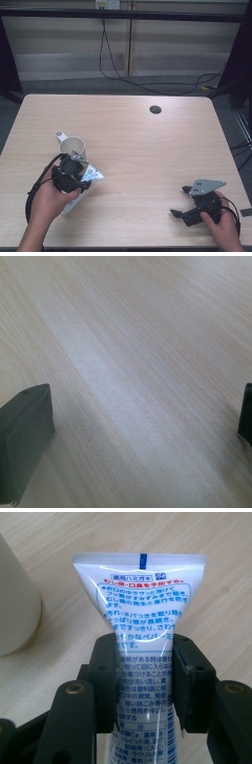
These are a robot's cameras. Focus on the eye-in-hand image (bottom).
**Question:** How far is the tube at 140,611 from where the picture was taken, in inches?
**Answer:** 3.6

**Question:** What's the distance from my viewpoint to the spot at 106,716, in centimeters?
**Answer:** 7.8

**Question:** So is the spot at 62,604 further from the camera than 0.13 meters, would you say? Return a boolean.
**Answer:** true

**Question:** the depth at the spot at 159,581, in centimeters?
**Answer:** 9.7

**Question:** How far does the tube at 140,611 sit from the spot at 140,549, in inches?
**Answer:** 4.5

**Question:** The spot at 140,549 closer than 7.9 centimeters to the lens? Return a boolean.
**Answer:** false

